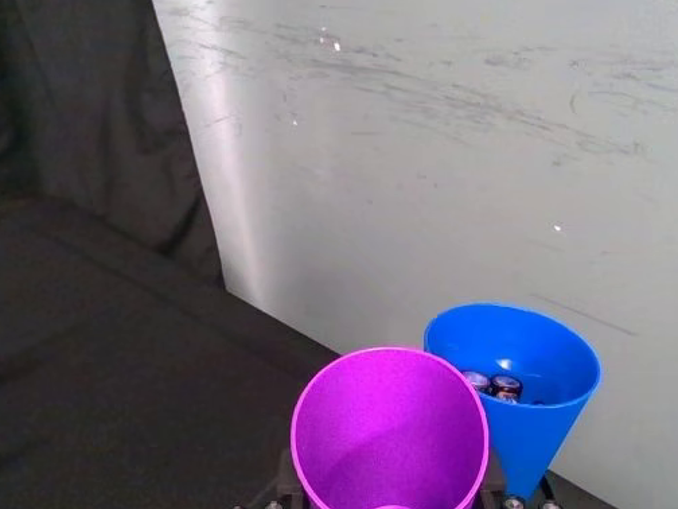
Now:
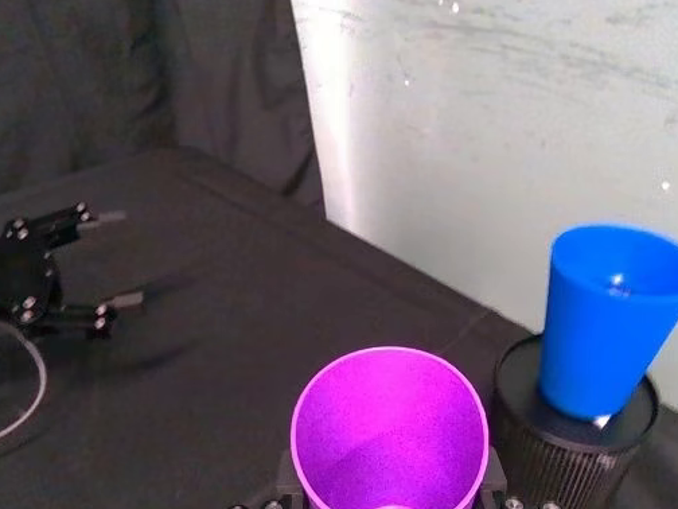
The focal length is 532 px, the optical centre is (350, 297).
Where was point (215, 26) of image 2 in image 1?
[78, 64]
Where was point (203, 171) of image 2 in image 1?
[67, 226]
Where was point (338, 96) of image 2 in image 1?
[227, 136]
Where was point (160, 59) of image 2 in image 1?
[12, 101]
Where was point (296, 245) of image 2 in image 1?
[167, 312]
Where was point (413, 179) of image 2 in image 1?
[310, 222]
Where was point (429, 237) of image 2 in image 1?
[331, 281]
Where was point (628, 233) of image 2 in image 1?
[503, 324]
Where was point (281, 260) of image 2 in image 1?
[148, 331]
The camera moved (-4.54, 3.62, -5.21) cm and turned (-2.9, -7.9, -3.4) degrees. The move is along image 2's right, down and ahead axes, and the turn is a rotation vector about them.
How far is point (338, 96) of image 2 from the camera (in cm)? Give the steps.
Match in image 1: (227, 136)
Lens distortion: small
Without the rotation = (227, 136) rotated by (2.9, 7.9, 3.4) degrees = (311, 105)
Shift in x = 311 - 338 = -27 px
Pixels from centre = 311 - 350 = -39 px
Depth = (focal length · move right - pixels from centre · move ahead) / shift = (532 · (-4.54) - (-39) · (-5.21)) / (-27) = (-2415.28 - 203.19) / (-27) = -2618.47 / (-27) = 97.0 cm
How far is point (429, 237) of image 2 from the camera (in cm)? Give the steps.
Match in image 1: (331, 281)
Lens distortion: small
Without the rotation = (331, 281) rotated by (2.9, 7.9, 3.4) degrees = (406, 255)
Shift in x = 406 - 429 = -23 px
Pixels from centre = 406 - 350 = 56 px
Depth = (focal length · move right - pixels from centre · move ahead) / shift = (532 · (-4.54) - 56 · (-5.21)) / (-23) = (-2415.28 - (-291.76)) / (-23) = -2123.52 / (-23) = 92.3 cm
